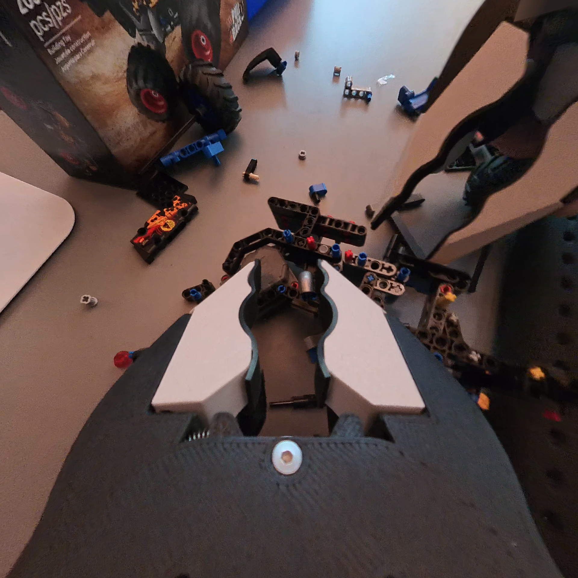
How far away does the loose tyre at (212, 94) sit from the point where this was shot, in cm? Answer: Roughly 19.7 cm.
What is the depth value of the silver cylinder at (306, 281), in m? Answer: Roughly 0.142 m.
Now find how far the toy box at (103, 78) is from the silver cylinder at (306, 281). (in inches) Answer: Roughly 7.3 in.
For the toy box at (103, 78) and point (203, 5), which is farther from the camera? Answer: Point (203, 5).
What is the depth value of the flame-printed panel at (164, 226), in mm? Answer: Roughly 198 mm.
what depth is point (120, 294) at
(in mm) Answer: Roughly 185 mm.
